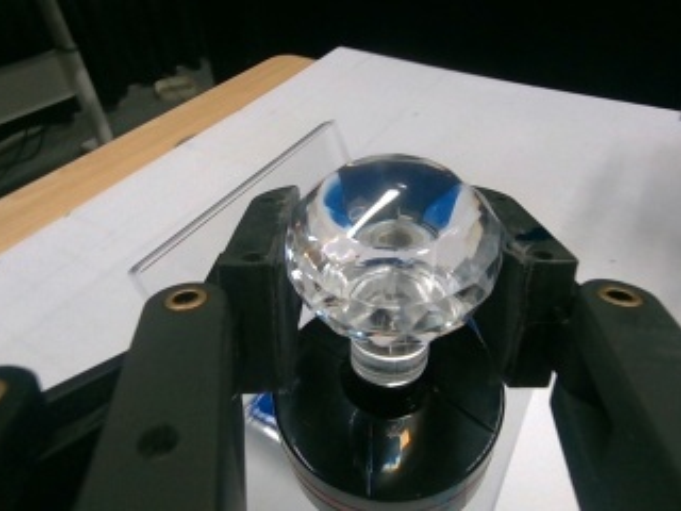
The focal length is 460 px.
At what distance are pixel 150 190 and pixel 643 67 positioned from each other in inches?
26.86

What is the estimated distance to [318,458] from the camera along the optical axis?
0.313 feet

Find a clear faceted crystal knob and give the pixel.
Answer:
(394, 250)

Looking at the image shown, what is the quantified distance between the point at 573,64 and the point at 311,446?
79.3cm

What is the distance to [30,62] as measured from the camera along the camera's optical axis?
151.1 cm

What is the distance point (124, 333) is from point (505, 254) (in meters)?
0.243

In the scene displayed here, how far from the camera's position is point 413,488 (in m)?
0.091

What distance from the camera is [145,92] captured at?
2109 millimetres

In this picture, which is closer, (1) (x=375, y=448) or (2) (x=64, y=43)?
(1) (x=375, y=448)

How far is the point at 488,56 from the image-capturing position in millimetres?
815

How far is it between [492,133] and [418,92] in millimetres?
111

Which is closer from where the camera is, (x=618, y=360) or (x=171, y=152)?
(x=618, y=360)

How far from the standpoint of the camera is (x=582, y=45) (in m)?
0.688

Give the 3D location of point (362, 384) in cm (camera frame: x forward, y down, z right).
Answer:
(9.8, 2.7, 0.5)

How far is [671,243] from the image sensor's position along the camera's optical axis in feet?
1.013

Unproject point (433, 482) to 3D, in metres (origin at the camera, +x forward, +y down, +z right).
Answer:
(0.092, 0.046, 0.019)

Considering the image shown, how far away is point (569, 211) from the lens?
339 millimetres

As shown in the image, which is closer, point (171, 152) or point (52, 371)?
point (52, 371)
